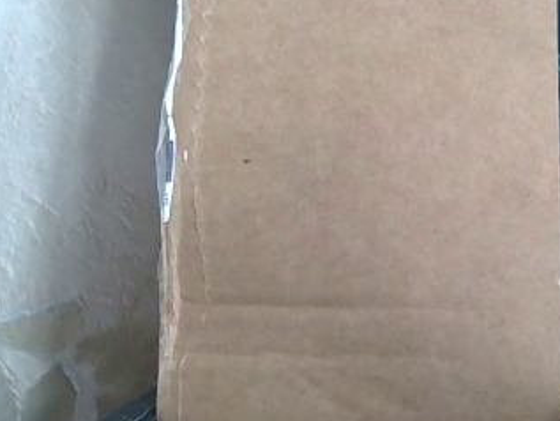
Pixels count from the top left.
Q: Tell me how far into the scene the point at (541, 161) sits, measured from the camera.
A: The point at (541, 161) is at a depth of 11.7 cm.
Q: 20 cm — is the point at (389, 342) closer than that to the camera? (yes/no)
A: Yes.
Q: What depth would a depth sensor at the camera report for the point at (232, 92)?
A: The range from the camera to the point at (232, 92) is 12.4 cm.
